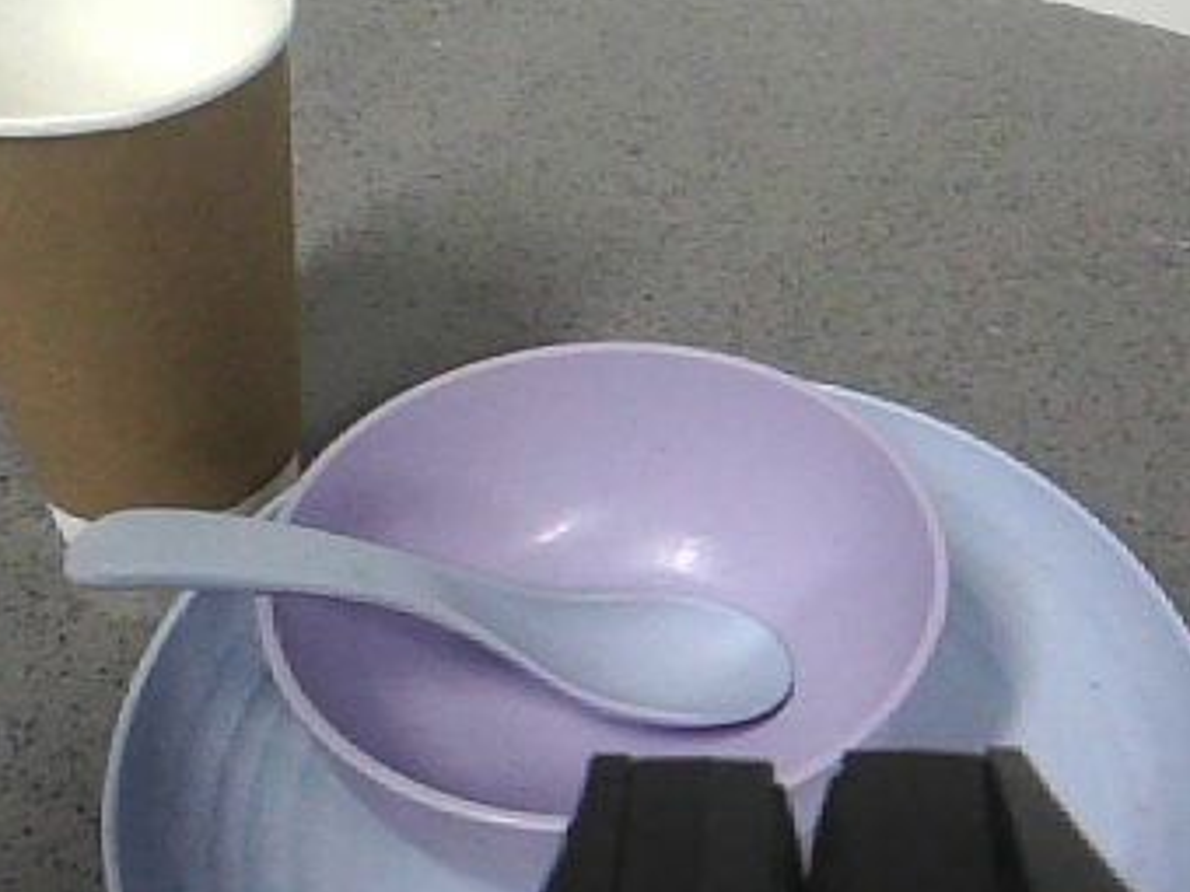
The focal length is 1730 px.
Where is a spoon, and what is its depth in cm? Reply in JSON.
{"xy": [670, 659], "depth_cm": 39.3}
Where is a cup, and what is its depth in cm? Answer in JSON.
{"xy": [71, 82], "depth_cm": 40.1}
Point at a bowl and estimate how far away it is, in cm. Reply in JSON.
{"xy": [652, 466], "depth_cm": 40.6}
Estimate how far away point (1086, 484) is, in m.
0.462
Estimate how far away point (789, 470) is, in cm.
39.5
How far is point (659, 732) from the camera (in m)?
0.379
